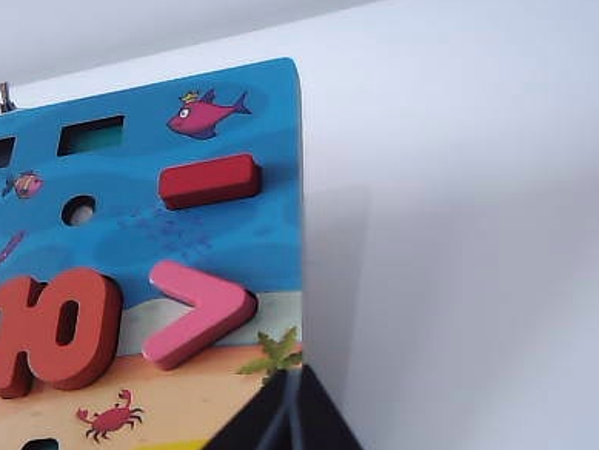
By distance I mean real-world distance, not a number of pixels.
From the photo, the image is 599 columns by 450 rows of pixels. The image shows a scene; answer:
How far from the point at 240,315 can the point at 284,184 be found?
1.90 inches

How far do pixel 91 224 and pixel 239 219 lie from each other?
53 millimetres

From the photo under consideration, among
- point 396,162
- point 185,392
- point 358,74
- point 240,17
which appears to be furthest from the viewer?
point 240,17

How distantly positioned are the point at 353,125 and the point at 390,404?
7.25 inches

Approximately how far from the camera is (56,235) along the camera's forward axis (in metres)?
0.243

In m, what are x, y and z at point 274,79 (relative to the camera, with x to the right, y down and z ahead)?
(-0.009, -0.051, 0.252)

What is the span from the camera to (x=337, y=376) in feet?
0.759

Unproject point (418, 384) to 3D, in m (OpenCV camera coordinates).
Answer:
(0.038, 0.051, 0.221)

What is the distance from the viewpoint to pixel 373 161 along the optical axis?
333 millimetres

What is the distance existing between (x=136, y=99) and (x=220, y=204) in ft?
0.210

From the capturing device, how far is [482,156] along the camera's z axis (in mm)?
314

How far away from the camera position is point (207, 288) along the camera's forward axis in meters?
0.206

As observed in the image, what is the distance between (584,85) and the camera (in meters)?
0.339

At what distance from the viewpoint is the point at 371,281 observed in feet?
0.872

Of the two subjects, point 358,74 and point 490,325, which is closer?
point 490,325

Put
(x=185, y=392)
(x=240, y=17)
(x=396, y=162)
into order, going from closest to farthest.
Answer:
(x=185, y=392) → (x=396, y=162) → (x=240, y=17)

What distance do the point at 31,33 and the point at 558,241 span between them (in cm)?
46.5

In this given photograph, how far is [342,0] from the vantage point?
0.542m

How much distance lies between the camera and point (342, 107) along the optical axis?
0.386 metres

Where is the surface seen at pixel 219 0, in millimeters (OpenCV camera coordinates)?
(-60, -170, 548)

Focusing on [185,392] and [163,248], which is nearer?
[185,392]

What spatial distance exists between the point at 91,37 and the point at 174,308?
0.417m
